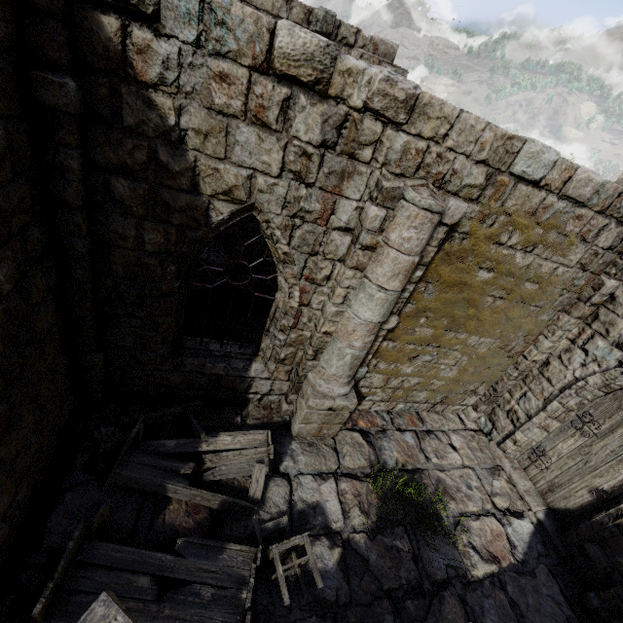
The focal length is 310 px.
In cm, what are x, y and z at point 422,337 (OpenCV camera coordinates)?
(224, 52, 627)

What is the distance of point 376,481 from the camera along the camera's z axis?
6.19m

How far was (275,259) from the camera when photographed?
4.94 meters

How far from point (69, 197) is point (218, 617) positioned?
5219 mm

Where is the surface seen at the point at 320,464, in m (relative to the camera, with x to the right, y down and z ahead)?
(0.18, 3.00, 6.09)

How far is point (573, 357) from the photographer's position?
262 inches

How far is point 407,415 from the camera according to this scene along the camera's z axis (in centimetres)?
793

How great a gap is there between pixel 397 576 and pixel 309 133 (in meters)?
6.65

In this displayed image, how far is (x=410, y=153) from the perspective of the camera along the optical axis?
3992mm

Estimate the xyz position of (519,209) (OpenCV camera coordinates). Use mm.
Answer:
(3203, -1568, 4801)

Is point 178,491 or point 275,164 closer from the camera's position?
point 275,164

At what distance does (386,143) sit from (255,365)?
436cm

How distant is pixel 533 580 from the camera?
5684mm

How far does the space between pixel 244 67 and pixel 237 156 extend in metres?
0.84

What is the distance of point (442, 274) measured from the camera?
5.34 metres

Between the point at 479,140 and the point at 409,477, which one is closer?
the point at 479,140

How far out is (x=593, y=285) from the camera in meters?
6.22

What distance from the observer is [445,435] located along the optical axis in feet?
25.6

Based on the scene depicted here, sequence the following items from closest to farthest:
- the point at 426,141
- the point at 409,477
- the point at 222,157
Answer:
1. the point at 222,157
2. the point at 426,141
3. the point at 409,477

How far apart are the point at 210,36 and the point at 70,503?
6.07 metres

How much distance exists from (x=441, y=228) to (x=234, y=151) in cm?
299

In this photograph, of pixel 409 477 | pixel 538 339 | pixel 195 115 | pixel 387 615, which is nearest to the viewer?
pixel 195 115

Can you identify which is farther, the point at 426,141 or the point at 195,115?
the point at 426,141
